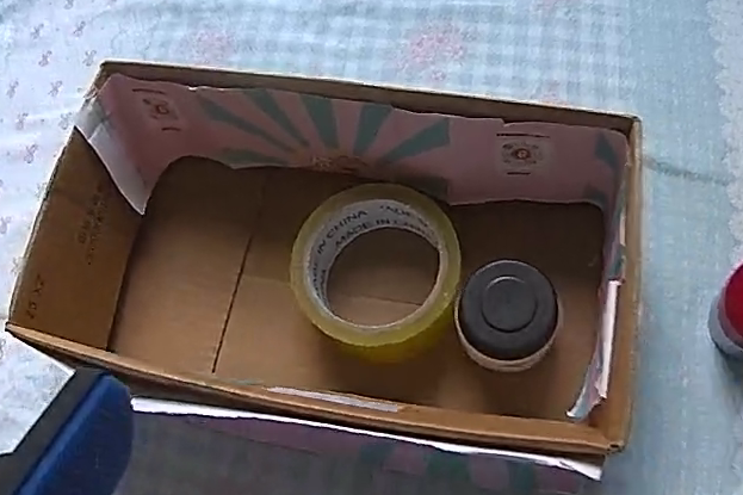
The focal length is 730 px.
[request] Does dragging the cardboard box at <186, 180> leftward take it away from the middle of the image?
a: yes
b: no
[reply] a
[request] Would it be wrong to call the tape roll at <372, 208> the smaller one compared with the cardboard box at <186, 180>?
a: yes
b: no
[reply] b
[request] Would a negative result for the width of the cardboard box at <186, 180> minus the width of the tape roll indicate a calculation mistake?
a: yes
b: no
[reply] a
